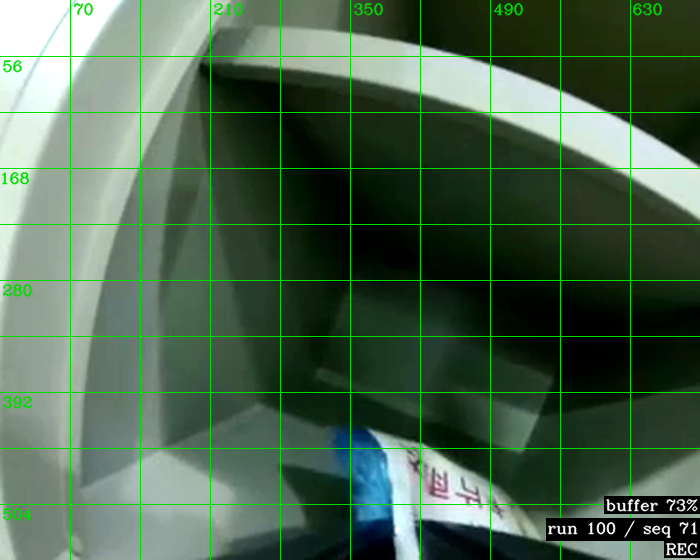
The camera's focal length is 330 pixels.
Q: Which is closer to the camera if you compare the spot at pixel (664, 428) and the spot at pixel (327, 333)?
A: spot at pixel (664, 428)
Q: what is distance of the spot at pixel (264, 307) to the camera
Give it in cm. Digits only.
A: 27.0
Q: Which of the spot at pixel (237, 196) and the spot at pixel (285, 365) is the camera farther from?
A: spot at pixel (285, 365)
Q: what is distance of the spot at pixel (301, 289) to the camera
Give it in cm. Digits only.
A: 33.0
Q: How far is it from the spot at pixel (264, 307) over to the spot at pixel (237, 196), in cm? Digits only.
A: 10.0
